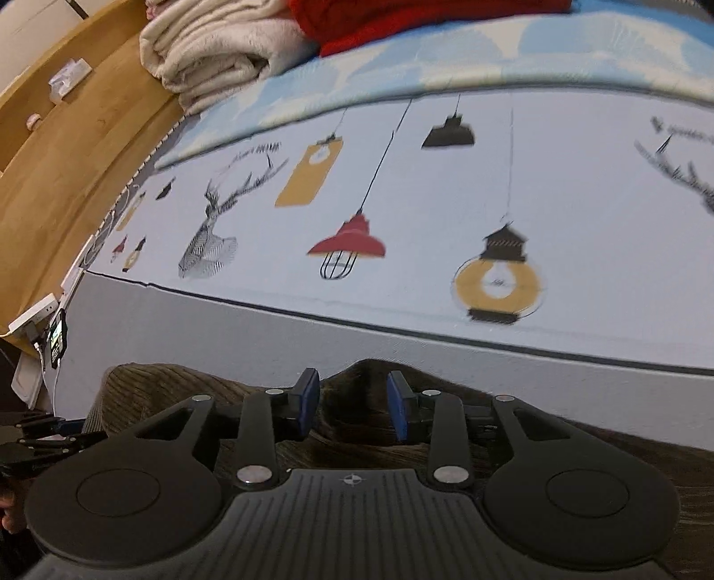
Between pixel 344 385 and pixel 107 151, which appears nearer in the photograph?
pixel 344 385

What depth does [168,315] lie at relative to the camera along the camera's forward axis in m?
0.370

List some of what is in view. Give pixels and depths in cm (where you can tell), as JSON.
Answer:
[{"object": "power strip", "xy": [34, 319]}, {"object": "folded cream blanket", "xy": [214, 49], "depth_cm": 61.6}, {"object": "red cloth", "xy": [402, 17], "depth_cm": 48.4}]

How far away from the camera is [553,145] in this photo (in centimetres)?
25.0

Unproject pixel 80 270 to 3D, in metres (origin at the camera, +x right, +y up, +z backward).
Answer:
(-0.779, 0.081, -0.712)

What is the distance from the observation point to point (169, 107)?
35.51 inches

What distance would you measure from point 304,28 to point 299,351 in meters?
0.709

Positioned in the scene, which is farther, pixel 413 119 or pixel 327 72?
pixel 327 72

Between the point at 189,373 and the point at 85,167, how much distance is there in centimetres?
96.8

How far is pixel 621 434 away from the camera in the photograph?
0.125m

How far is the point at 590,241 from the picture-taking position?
7.69 inches

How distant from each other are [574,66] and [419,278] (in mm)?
375

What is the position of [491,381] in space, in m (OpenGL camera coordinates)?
(0.082, -0.049, -0.184)

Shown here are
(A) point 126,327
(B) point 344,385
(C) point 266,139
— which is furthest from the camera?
(C) point 266,139

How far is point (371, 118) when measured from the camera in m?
0.394

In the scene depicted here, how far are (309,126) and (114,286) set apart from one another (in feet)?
1.513

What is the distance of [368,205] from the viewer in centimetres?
30.9

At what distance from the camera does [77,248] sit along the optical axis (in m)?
0.774
